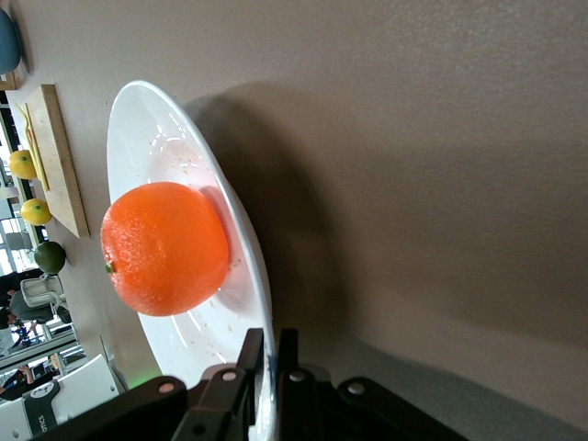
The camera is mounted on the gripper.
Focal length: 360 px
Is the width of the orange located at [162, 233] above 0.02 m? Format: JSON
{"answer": true}

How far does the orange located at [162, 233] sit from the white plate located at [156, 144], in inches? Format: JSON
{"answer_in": 3.4}

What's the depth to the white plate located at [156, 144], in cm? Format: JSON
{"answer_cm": 22.5}

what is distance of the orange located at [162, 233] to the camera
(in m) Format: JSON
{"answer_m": 0.165}

